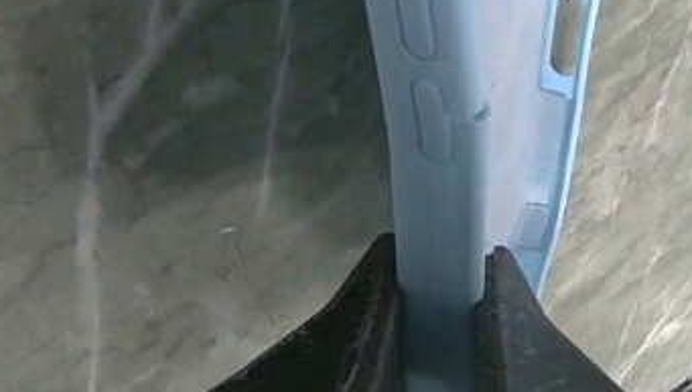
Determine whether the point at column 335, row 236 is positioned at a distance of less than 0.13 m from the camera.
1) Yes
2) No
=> 2
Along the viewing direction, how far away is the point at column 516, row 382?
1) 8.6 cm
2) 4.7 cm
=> 1
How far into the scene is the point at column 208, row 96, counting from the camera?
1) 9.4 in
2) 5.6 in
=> 2
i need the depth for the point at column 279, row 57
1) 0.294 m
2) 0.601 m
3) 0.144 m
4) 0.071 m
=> 3
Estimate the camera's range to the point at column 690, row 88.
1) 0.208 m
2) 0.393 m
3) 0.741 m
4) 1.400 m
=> 1
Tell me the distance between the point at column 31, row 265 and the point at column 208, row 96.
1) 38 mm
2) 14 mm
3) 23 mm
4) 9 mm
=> 1
